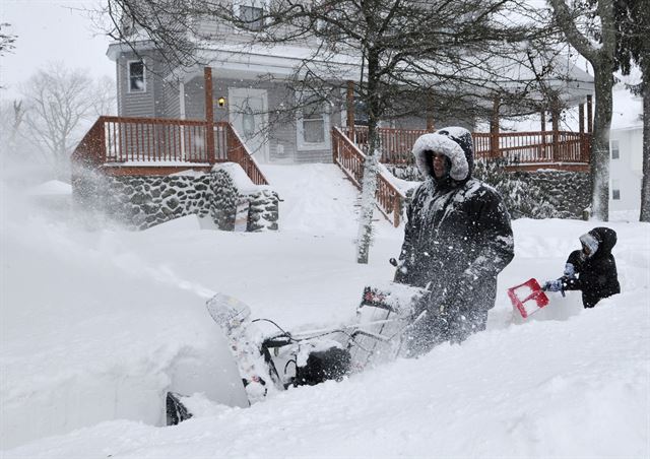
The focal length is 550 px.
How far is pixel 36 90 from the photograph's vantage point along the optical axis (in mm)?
55250

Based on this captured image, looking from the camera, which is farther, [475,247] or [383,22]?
[383,22]

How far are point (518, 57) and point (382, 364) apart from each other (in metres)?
4.85

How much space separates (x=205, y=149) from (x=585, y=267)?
997cm

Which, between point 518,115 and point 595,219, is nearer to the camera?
point 518,115

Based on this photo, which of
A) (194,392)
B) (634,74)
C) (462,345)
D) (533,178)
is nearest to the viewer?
(462,345)

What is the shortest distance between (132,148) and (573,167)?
13.3 metres

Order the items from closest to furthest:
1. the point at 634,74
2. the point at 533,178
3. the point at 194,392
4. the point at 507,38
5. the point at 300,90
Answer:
1. the point at 194,392
2. the point at 507,38
3. the point at 300,90
4. the point at 533,178
5. the point at 634,74

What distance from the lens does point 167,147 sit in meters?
14.2

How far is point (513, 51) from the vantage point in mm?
5953

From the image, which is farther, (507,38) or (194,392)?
(507,38)

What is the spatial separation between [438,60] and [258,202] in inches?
209

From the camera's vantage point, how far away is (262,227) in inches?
415

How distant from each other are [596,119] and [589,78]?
3.52 m

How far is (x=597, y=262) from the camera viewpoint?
17.1 ft

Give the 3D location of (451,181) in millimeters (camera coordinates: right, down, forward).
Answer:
(872, -333, 3797)

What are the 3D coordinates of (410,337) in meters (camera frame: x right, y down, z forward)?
(0.55, 0.70, 3.56)

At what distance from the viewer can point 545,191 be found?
56.6ft

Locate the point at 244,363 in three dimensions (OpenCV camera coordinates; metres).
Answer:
(-0.51, 0.84, 3.47)

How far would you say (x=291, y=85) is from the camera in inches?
271

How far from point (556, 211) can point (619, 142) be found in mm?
28352

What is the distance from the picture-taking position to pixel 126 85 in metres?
19.8

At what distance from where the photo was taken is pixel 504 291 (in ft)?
21.6
